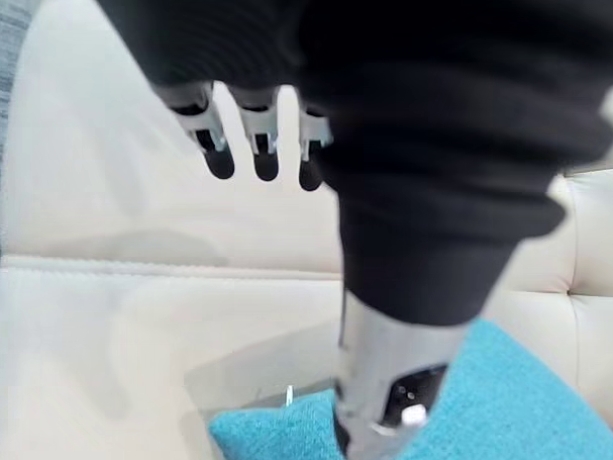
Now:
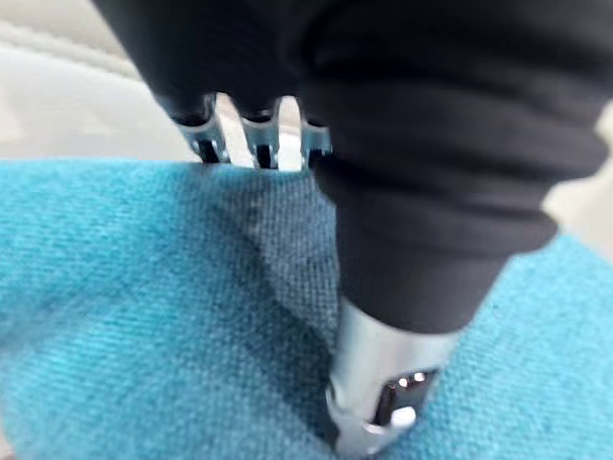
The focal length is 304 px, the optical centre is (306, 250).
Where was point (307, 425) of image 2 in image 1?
out of view
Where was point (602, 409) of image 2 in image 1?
out of view
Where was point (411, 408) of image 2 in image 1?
on the gripper
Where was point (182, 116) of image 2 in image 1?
on the gripper
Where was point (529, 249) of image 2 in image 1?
on the gripper
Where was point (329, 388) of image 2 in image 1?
on the gripper
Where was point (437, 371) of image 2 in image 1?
on the gripper
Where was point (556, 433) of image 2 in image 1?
out of view
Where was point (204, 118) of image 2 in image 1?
on the gripper
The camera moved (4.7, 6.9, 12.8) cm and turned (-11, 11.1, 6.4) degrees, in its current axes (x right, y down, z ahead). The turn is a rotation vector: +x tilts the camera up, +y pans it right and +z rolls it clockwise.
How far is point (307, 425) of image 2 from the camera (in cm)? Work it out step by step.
In image 1: out of view, so can't triangulate
Estimated depth: about 8.8 cm
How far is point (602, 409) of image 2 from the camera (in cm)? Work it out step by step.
In image 1: out of view, so can't triangulate
Estimated depth: about 10.4 cm
